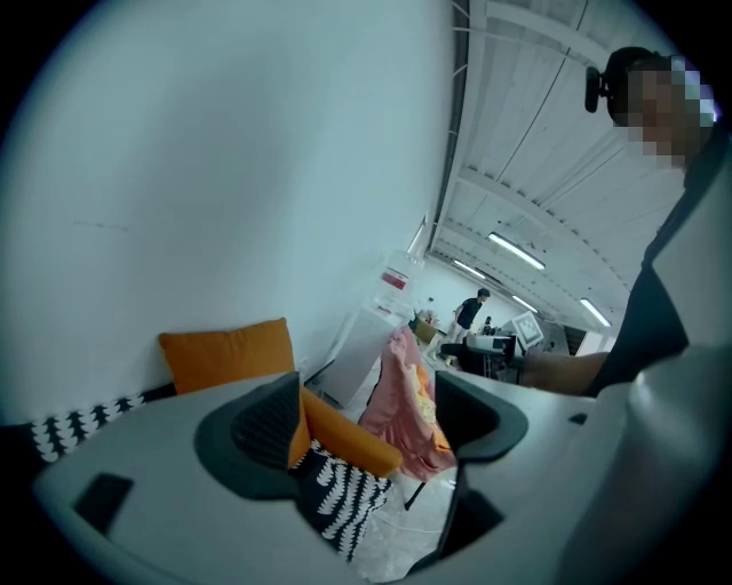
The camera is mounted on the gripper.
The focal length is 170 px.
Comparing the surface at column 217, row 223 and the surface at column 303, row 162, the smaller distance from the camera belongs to the surface at column 217, row 223.
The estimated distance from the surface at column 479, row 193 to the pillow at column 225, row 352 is 3.22 m.
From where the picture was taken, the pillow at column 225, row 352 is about 0.33 m away.
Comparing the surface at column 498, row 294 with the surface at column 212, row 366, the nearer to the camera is the surface at column 212, row 366.
